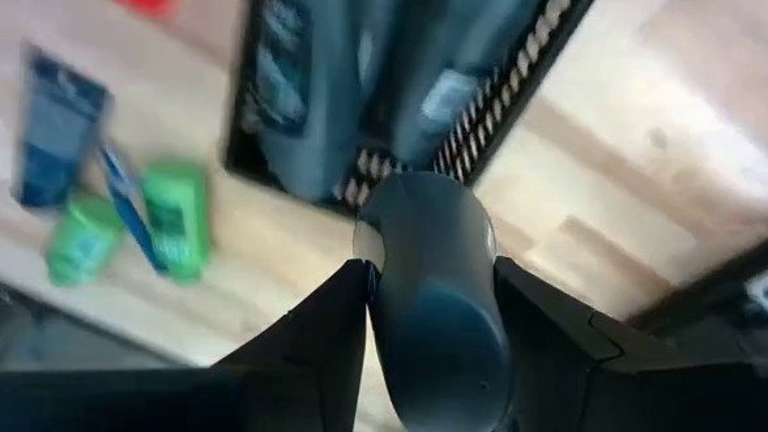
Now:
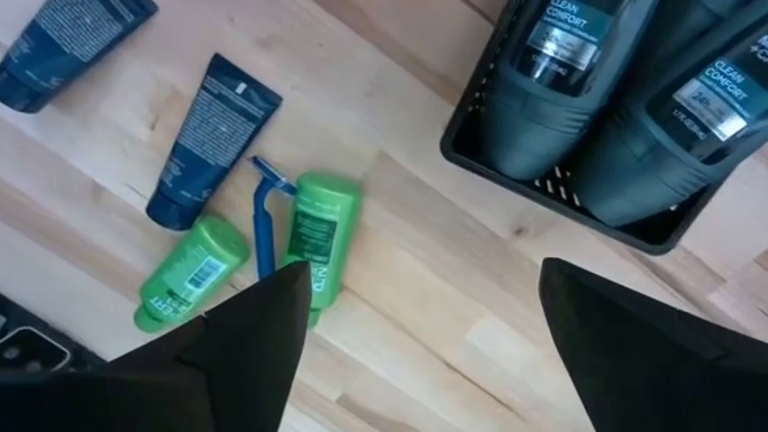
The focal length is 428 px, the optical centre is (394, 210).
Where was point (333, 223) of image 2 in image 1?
[179, 210]
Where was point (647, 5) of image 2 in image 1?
[343, 68]
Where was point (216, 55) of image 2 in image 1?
[32, 51]
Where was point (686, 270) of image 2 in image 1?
[502, 234]
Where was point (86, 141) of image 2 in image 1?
out of view
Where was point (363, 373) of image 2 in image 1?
[255, 308]
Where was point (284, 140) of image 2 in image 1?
[126, 129]
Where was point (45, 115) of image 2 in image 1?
out of view
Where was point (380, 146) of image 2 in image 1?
[213, 134]
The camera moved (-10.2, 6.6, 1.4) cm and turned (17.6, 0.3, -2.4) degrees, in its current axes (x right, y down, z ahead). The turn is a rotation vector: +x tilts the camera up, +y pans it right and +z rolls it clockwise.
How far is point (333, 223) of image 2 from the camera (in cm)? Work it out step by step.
Same point in image 1: (179, 210)
Lens distortion: small
Corrected for the turn = (179, 210) rotated by (-17.6, -0.3, 2.4) degrees = (164, 336)
Disparity in x = 164 − 333 = -169 px
Pixels from centre = 164 − 394 = -230 px
Depth = (focal length × move right − pixels from centre × move ahead) / disparity = (428 × (-10.2) − (-230) × 1.4) / (-169) = (-4365.6 − (-322)) / (-169) = -4043.6 / (-169) = 23.9 cm
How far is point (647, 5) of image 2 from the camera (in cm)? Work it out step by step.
Same point in image 1: (343, 68)
Lens distortion: small
Corrected for the turn = (343, 68) rotated by (-17.6, -0.3, 2.4) degrees = (346, 202)
Disparity in x = 346 − 647 = -301 px
Pixels from centre = 346 − 394 = -48 px
Depth = (focal length × move right − pixels from centre × move ahead) / disparity = (428 × (-10.2) − (-48) × 1.4) / (-301) = (-4365.6 − (-67.2)) / (-301) = -4298.4 / (-301) = 14.3 cm
